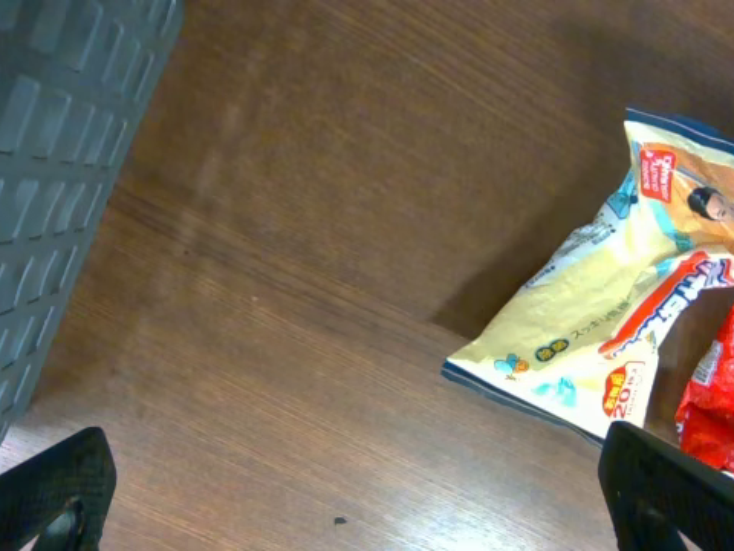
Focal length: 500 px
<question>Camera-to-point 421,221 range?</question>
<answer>31.5 cm</answer>
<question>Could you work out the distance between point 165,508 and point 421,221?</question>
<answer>25.6 cm</answer>
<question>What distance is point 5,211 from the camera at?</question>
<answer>18.2 cm</answer>
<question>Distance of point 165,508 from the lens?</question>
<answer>33.0 cm</answer>
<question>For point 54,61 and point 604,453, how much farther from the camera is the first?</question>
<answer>7.6 cm</answer>
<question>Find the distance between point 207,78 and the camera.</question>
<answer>30.0 cm</answer>
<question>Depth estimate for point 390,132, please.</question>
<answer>30.8 cm</answer>
